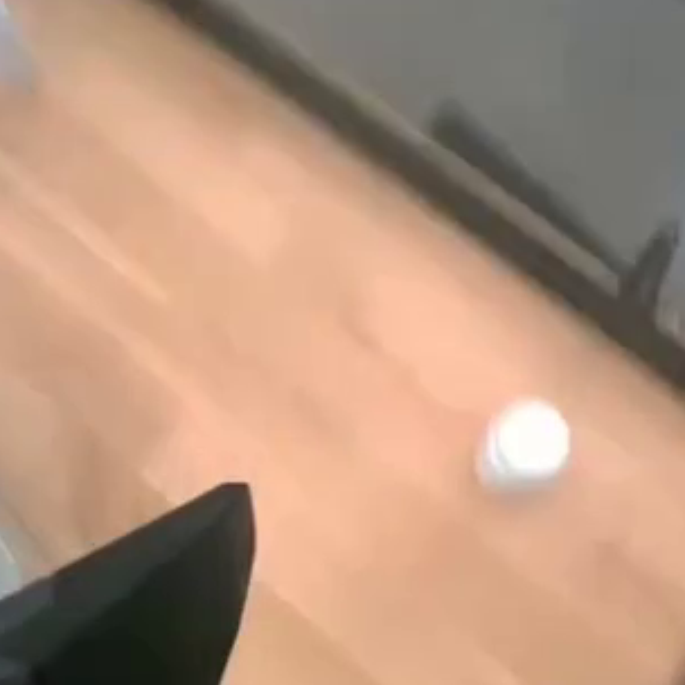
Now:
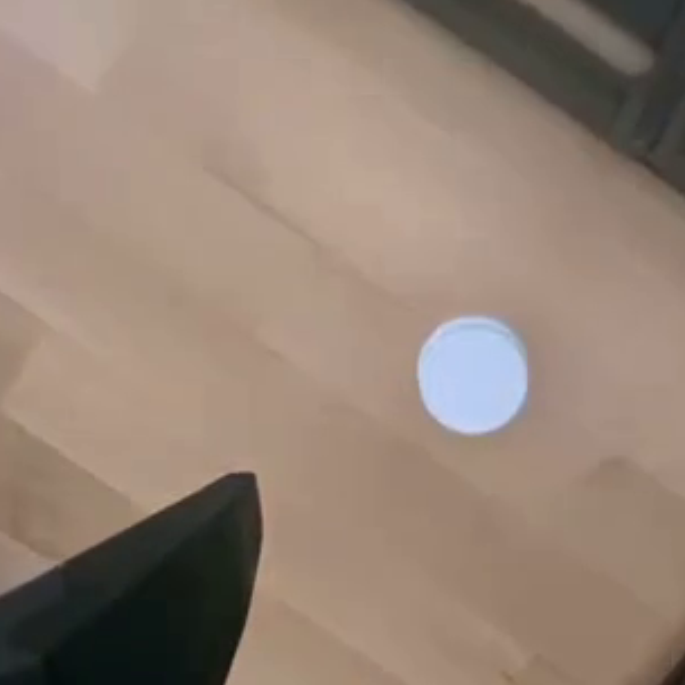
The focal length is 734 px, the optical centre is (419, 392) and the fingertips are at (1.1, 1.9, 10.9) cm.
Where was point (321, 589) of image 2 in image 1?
[376, 638]
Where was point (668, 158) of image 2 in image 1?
[644, 346]
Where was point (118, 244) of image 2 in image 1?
[256, 358]
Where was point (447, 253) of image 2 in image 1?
[494, 388]
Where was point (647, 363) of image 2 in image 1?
[633, 475]
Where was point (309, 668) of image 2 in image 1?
out of view
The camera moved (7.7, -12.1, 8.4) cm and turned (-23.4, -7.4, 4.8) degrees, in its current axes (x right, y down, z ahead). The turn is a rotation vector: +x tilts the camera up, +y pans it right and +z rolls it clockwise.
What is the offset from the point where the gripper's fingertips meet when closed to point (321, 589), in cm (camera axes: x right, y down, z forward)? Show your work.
Match in image 1: (376, 638)
Lens distortion: small
Without the rotation = (376, 638) rotated by (23.4, 7.4, -4.8) degrees = (479, 328)
Shift in y = 328 - 589 = -261 px
Pixels from centre = 328 - 392 = -64 px
Depth = (focal length × move down - pixels from centre × move ahead) / shift = (734 × (-12.1) - (-64) × 8.4) / (-261) = (-8881.4 - (-537.6)) / (-261) = -8343.8 / (-261) = 32.0 cm
Right of the camera = (x - centre x) × depth / focal length = (321 - 419) × 32.0 / 734 = -4.3 cm
Down from the camera = (y - centre y) × depth / focal length = (589 - 392) × 32.0 / 734 = 8.6 cm
From the fingertips = (right, down, depth) - fingertips = (-4.3, 8.6, 32.0) - (1.1, 1.9, 10.9) = (-5.4, 6.7, 21.1) cm
Between the fingers? no
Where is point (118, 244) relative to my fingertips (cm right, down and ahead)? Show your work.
Match in image 1: (256, 358)
Lens distortion: small
Without the rotation = (256, 358) rotated by (23.4, 7.4, -4.8) degrees = (327, 49)
Shift in x = 327 - 118 = 209 px
Pixels from centre = 327 - 419 = -92 px
Depth = (focal length × move right - pixels from centre × move ahead) / shift = (734 × 7.7 - (-92) × 8.4) / 209 = (5651.8 - (-772.8)) / 209 = 6424.6 / 209 = 30.7 cm
Right of the camera = (x - centre x) × depth / focal length = (118 - 419) × 30.7 / 734 = -12.6 cm
Down from the camera = (y - centre y) × depth / focal length = (244 - 392) × 30.7 / 734 = -6.2 cm
From the fingertips = (right, down, depth) - fingertips = (-12.6, -6.2, 30.7) - (1.1, 1.9, 10.9) = (-13.7, -8.1, 19.8) cm
Between the fingers? no
